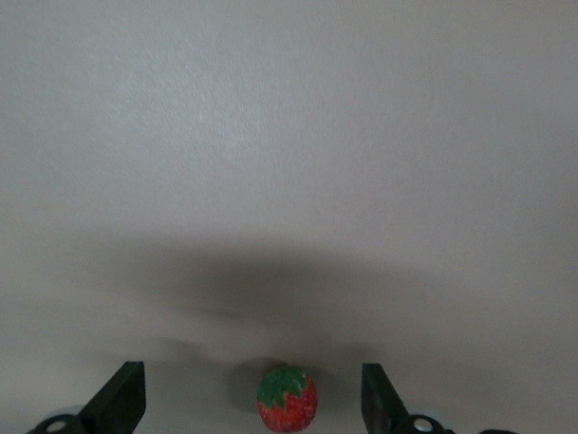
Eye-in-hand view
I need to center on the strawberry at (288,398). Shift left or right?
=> Right
